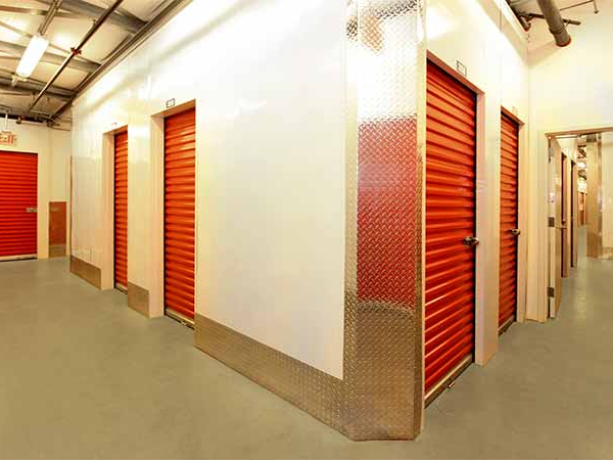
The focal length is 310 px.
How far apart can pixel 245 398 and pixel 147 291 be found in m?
2.46

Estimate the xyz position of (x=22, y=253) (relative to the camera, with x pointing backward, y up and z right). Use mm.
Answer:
(-8388, -624, -7674)

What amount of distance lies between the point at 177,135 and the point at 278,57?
6.77 ft

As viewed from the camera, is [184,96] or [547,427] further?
[184,96]

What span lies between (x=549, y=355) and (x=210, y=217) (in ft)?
11.9

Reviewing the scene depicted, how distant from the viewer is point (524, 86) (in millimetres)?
3969

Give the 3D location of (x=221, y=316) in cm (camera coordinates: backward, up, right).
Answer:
(-297, -83, -82)

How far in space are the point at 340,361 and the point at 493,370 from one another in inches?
67.5

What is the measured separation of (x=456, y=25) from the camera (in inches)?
98.9

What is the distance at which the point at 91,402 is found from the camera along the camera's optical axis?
7.54ft

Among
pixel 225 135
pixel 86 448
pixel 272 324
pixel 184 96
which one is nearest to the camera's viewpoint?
pixel 86 448

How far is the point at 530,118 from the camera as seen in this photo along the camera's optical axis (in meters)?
4.11

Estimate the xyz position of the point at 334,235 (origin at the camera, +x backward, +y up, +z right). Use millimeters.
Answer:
(-2069, -38, 187)

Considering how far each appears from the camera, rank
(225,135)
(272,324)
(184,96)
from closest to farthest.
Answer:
(272,324) → (225,135) → (184,96)

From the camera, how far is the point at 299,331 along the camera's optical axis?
89.8 inches

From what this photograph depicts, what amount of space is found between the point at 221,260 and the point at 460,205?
2.27 metres

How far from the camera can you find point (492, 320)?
3131 millimetres

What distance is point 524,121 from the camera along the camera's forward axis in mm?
4018

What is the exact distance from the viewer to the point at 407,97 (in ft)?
6.29

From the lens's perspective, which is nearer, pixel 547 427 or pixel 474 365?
pixel 547 427

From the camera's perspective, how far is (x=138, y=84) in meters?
4.30

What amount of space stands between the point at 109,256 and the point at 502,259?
6.06 m

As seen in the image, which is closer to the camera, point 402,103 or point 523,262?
point 402,103
